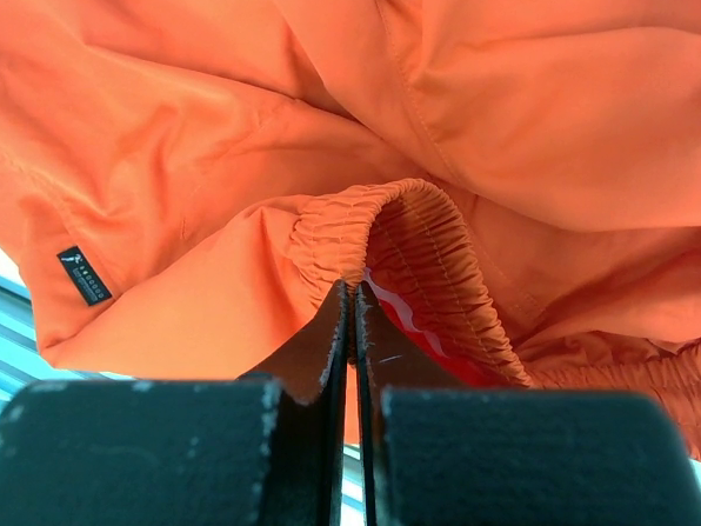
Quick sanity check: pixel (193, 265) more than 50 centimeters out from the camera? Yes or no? No.
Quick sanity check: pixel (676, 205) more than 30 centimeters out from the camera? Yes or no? No.
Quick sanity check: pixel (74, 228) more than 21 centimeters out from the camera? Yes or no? Yes.
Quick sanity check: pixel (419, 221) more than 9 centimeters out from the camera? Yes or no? Yes.
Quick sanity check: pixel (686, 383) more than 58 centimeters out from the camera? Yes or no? No.
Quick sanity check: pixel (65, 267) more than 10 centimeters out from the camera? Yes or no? Yes.
